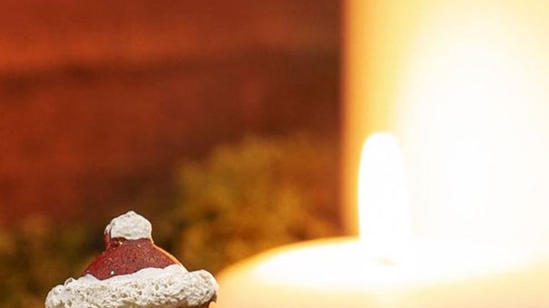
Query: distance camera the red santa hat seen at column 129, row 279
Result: 15.3 in
